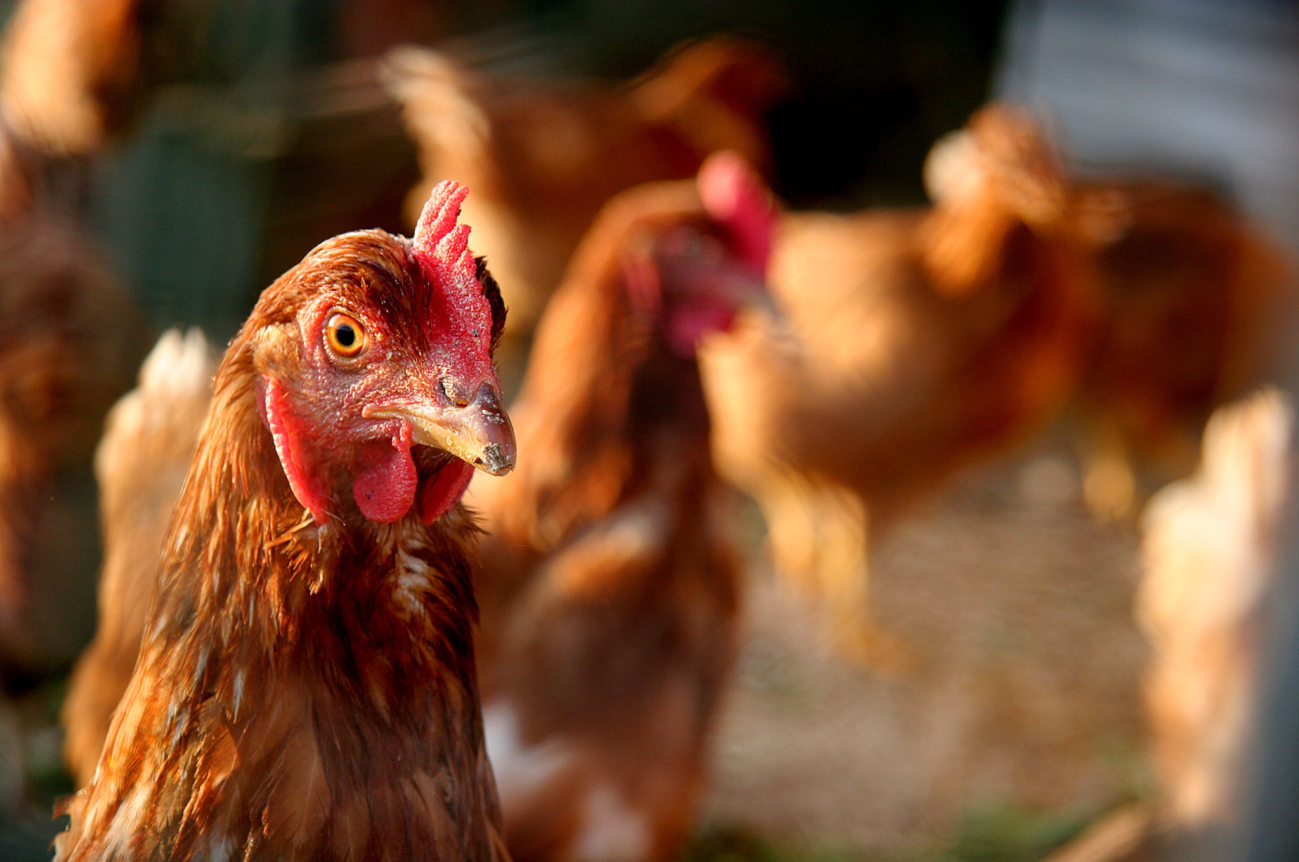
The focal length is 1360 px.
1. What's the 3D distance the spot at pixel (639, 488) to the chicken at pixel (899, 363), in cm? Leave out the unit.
28.6
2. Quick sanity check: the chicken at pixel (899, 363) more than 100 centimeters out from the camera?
No
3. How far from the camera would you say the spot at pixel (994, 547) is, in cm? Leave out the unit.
101.8
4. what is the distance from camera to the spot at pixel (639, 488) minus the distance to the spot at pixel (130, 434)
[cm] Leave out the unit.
13.2
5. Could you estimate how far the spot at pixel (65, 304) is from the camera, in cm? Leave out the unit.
43.6
